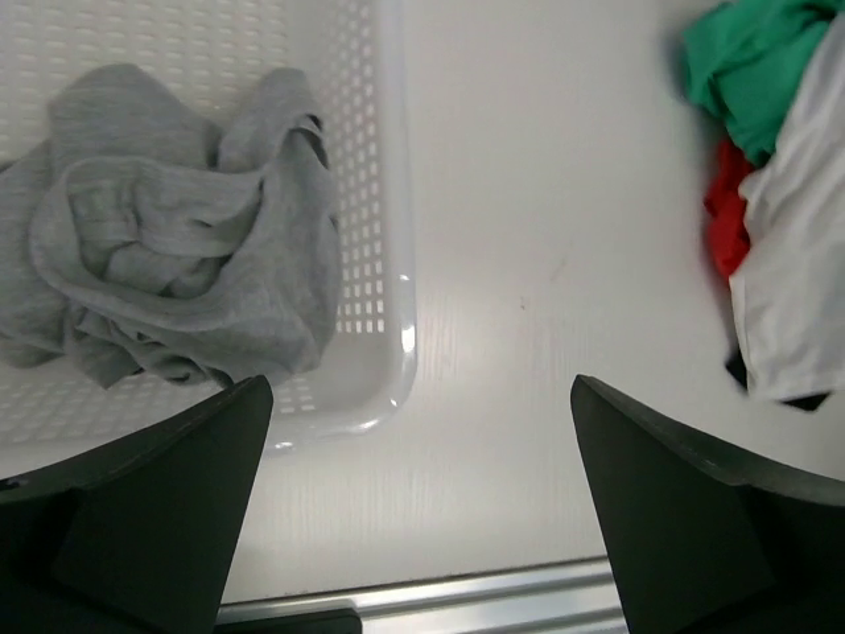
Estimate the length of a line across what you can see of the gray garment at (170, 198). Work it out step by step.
Real size ≈ 15.4 cm
Edges: (170, 93), (170, 379)
Size in pixels = 379 - 93 = 286 px
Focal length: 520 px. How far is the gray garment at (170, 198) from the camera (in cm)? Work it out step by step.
Depth = focal length × real size / size in pixels = 520 × 15.4 / 286 = 28.0 cm
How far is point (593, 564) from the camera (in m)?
0.420
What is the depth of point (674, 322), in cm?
44.7
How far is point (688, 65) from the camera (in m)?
0.432
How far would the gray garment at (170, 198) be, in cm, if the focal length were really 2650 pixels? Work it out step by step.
Depth = focal length × real size / size in pixels = 2650 × 15.4 / 286 = 142.7 cm
